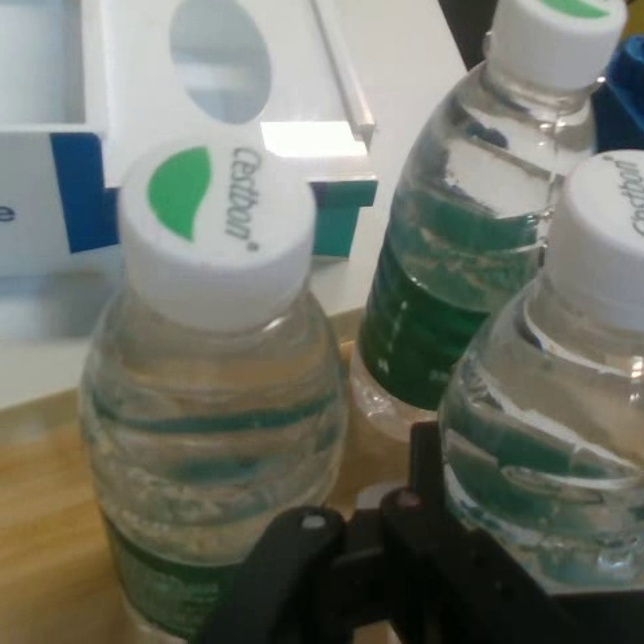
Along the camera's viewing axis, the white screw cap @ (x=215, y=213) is 13 cm out.
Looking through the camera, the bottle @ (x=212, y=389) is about 15 cm away.
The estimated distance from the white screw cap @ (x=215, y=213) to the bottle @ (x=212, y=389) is 4 cm.
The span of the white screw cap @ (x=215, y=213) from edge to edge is 3 cm.
